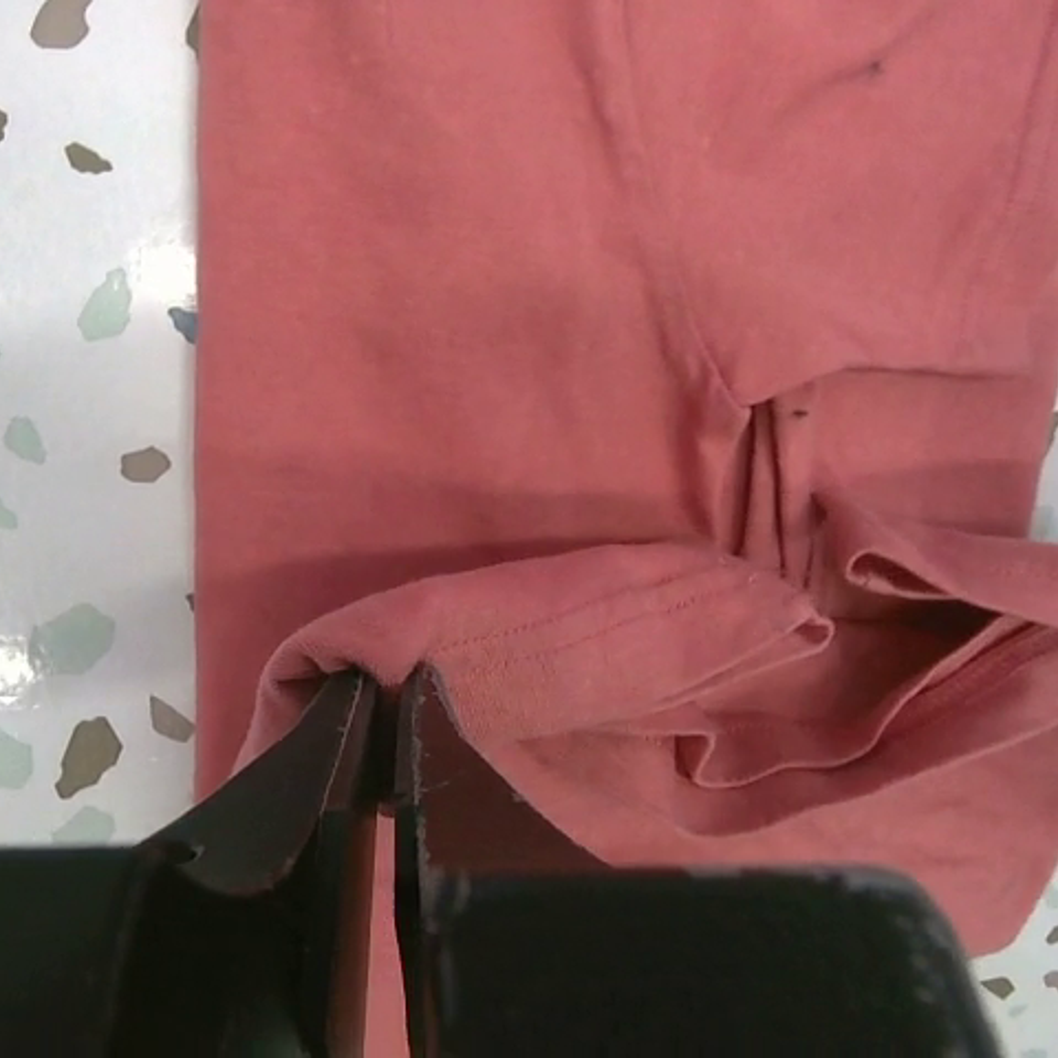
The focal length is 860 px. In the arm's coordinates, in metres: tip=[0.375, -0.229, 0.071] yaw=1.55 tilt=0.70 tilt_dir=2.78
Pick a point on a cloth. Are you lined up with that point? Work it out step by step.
Cloth: at (631, 340)
Going straight down, the gripper lands at: (334, 599)
Gap right in the image ~ 0.072 m
Gap up in the image ~ 0.060 m
Image right, in the arm's axes = (cos(yaw), sin(yaw)) = (cos(1.55), sin(1.55)) = (0.021, 1.000)
Image up, in the arm's axes = (-sin(yaw), cos(yaw)) = (-1.000, 0.021)
Move = gap right * image right + gap up * image up = 0.072 * (0.021, 1.000) + 0.060 * (-1.000, 0.021) = (-0.058, 0.073) m
Goal = tip + move = (0.375, -0.229) + (-0.058, 0.073) = (0.317, -0.156) m
Distance to move = sqrt((-0.058)**2 + 0.073**2) = 0.093 m
Lined up (within 0.02 m)? 0.093 >= 0.02, so no
